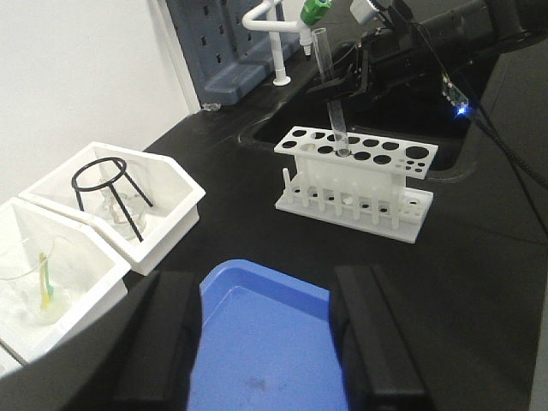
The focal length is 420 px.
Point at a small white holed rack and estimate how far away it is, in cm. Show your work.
Position in the image: (358, 192)
Opposite edges: (345, 226), (360, 134)
Size in pixels = sqrt((360 - 345)^2 + (226 - 134)^2) = 93 px
Physical size ≈ 13.7 cm
Depth = focal length * physical size / size in pixels = 420 * 13.7 / 93 = 61.9 cm
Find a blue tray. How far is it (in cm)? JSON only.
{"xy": [267, 357], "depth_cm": 47.8}
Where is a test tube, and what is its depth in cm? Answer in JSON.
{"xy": [322, 49], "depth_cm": 48.9}
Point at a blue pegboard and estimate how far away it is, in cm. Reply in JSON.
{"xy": [227, 56], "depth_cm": 102.5}
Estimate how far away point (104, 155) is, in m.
0.716
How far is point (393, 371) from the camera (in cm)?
8.4
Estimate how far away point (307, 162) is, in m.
0.622
